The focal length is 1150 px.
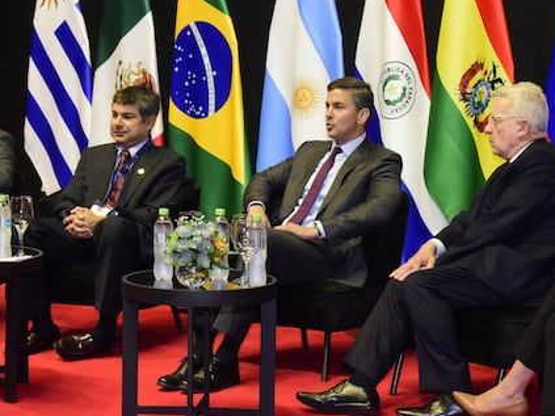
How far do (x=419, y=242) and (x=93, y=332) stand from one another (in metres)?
1.51

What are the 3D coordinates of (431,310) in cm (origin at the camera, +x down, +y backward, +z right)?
(36, -398, 53)

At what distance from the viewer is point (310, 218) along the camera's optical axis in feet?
16.0

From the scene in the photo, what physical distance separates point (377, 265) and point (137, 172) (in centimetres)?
128

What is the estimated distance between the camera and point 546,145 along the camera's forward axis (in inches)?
161

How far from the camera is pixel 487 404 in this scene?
3.71 metres

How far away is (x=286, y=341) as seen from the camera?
542 cm

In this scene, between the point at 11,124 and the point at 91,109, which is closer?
the point at 91,109

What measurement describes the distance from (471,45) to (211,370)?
188 cm

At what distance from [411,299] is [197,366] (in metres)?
0.95

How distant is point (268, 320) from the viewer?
383 centimetres

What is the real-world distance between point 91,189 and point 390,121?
56.2 inches

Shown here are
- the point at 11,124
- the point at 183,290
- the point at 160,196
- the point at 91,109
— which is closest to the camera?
the point at 183,290

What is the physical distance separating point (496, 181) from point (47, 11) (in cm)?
326

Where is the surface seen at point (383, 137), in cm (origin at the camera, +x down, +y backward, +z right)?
(-33, -533, 49)

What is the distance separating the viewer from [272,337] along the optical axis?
12.5 feet

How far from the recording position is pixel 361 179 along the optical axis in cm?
472

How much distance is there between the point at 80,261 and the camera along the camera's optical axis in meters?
5.23

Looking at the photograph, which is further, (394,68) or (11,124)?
(11,124)

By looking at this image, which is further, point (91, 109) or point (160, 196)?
point (91, 109)

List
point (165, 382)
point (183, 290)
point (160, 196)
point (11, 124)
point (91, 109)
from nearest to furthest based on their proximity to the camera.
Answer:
point (183, 290) → point (165, 382) → point (160, 196) → point (91, 109) → point (11, 124)

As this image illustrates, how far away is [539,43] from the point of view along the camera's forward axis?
5.44 metres

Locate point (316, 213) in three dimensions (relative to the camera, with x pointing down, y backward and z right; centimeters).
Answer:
(2, -486, 17)
